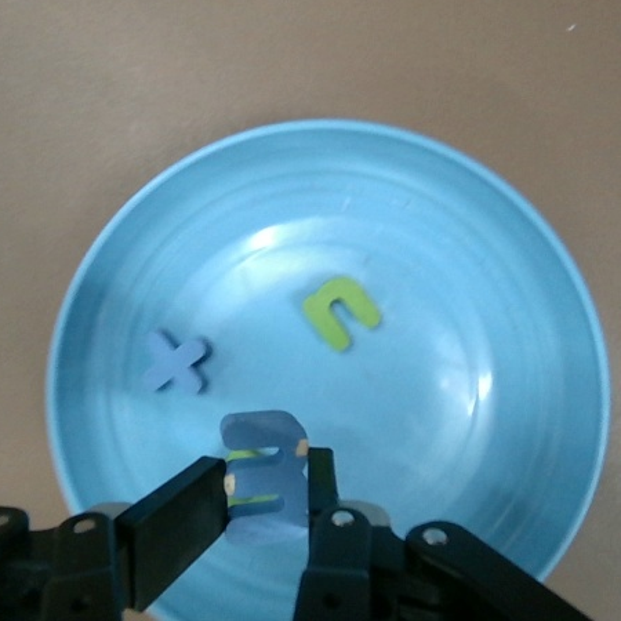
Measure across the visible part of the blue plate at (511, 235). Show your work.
True size ≈ 19.0 cm
Edges: (67, 295), (608, 371)
Size in pixels = √((608 − 67)² + (371 − 295)²) = 546 px
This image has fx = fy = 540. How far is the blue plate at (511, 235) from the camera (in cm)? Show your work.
Distance from the camera = focal length × true size ÷ size in pixels = 540 × 19.0 ÷ 546 = 18.8 cm
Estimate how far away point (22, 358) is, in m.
0.220
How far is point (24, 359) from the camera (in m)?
0.220
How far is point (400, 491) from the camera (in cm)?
21.1
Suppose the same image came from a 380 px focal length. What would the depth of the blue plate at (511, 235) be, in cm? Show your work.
Distance from the camera = focal length × true size ÷ size in pixels = 380 × 19.0 ÷ 546 = 13.2 cm
